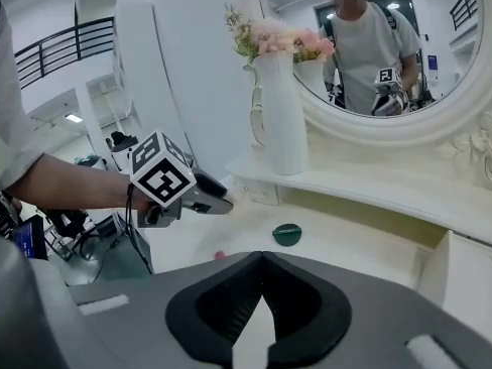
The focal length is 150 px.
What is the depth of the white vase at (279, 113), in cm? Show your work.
True size ≈ 7.8 cm
Opposite edges: (263, 116), (301, 110)
Size in pixels = √((301 − 263)² + (116 − 110)²) = 38 px
Distance = focal length × true size ÷ size in pixels = 150 × 7.8 ÷ 38 = 30.8 cm
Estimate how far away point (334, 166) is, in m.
0.317
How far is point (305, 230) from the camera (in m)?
0.297
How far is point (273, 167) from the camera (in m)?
0.350
